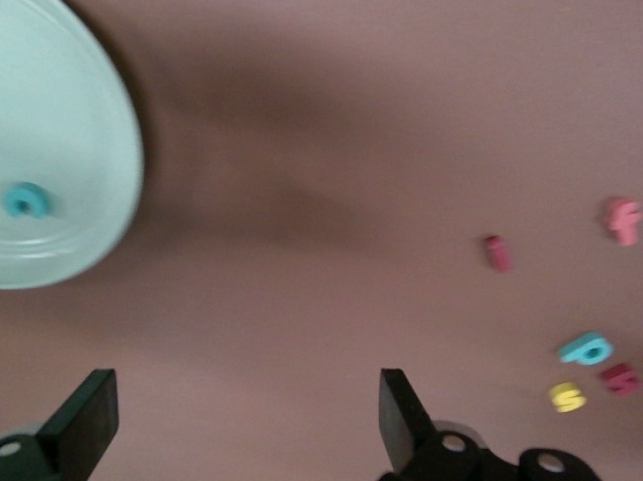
Q1. Is the green plate seen at (16, 96) leftwards compared to the claw?
A1. Yes.

Q2. Given the gripper's current pointing direction, how far ahead of the fingertips is the green plate seen at (16, 96)?
A2. 0.094 metres.

Q3. Where is the green plate seen at (16, 96) vertically relative to where my hand is pointing, in the wrist camera image?
A3. Up: 0.118 metres.

